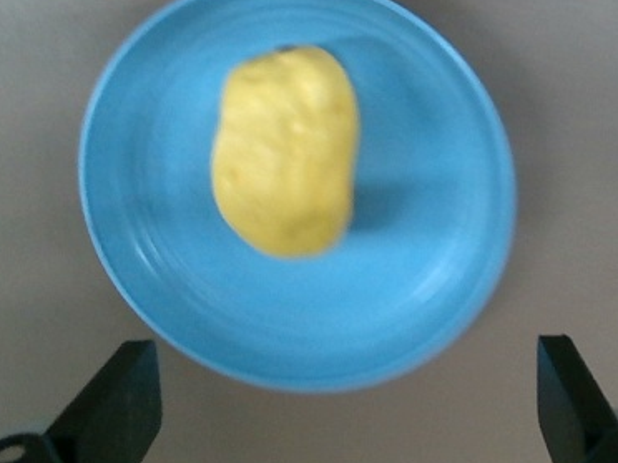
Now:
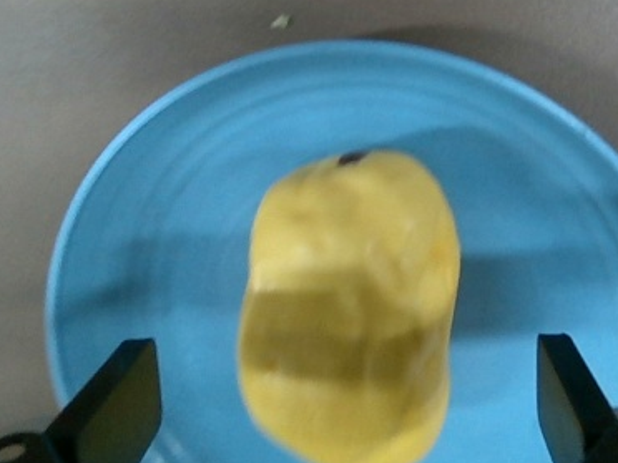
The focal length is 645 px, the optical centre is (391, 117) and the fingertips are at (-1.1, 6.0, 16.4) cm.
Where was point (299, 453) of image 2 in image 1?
[249, 234]
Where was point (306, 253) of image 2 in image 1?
[256, 102]
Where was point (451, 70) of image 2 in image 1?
out of view
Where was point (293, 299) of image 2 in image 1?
[246, 131]
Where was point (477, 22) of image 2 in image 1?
out of view
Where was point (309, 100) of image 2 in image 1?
[262, 14]
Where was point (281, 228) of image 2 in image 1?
[241, 87]
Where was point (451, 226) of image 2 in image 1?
[350, 93]
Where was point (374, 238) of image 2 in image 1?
[299, 94]
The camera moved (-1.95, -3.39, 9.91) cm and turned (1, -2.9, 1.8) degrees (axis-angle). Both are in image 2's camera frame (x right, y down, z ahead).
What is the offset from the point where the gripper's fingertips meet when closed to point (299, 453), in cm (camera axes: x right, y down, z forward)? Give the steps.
Match in image 1: (249, 234)
Lens distortion: small
Without the rotation = (249, 234) rotated by (-1, 2.9, -1.8) degrees = (286, 248)
Parallax in y = 248 − 453 = -205 px
Pixels from centre = 248 − 117 = 131 px
Depth = (focal length × move down − pixels from centre × move ahead) / parallax = (645 × (-3.39) − 131 × 9.91) / (-205) = (-2186.55 − 1298.21) / (-205) = -3484.76 / (-205) = 17.0 cm
Right of the camera = (x − centre x) × depth / focal length = (299 − 391) × 17.0 / 645 = -2.4 cm
Down from the camera = (y − centre y) × depth / focal length = (453 − 117) × 17.0 / 645 = 8.9 cm
From the fingertips = (right, down, depth) − fingertips = (-2.4, 8.9, 17.0) − (-1.1, 6.0, 16.4) = (-1.3, 2.9, 0.6) cm
Is that point where the fingertips would close? no
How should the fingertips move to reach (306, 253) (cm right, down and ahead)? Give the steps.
Match in image 1: (256, 102)
Lens distortion: small
Without the rotation = (256, 102) rotated by (-1, 2.9, -1.8) degrees = (290, 117)
Parallax in y = 117 − 253 = -136 px
Pixels from centre = 117 − 117 = 0 px
Depth = (focal length × move down − pixels from centre × move ahead) / parallax = (645 × (-3.39) − 0 × 9.91) / (-136) = (-2186.55 − 0) / (-136) = -2186.55 / (-136) = 16.1 cm
Right of the camera = (x − centre x) × depth / focal length = (306 − 391) × 16.1 / 645 = -2.1 cm
Down from the camera = (y − centre y) × depth / focal length = (253 − 117) × 16.1 / 645 = 3.4 cm
From the fingertips = (right, down, depth) − fingertips = (-2.1, 3.4, 16.1) − (-1.1, 6.0, 16.4) = (-1.0, -2.6, -0.3) cm
Is that point where the fingertips would close? no
